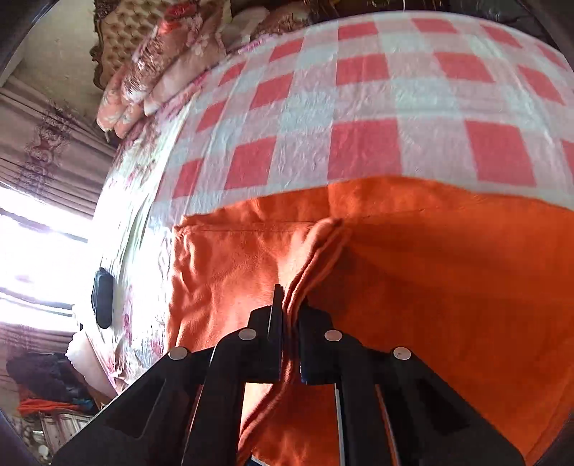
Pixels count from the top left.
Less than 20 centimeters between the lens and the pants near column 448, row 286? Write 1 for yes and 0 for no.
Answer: 1
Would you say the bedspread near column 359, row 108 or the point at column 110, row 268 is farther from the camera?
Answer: the point at column 110, row 268
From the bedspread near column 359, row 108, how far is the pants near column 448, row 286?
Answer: 15.9 centimeters
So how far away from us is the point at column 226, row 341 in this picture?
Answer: 7.3 centimeters
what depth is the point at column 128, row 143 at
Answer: 110.3 centimeters
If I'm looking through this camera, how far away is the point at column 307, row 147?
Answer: 18.1 centimeters
